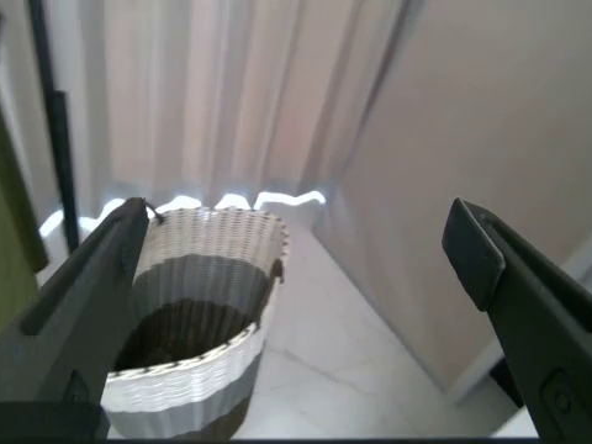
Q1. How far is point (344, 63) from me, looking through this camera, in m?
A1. Approximately 1.475 meters.

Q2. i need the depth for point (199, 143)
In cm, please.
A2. Approximately 146.7 centimeters.

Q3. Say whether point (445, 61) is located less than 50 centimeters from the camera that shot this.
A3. Nope.

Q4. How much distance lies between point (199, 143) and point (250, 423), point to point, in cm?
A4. Approximately 96.3 centimeters.

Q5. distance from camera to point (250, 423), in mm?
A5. Approximately 998 millimeters.

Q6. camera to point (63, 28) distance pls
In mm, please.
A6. Approximately 1032 millimeters.

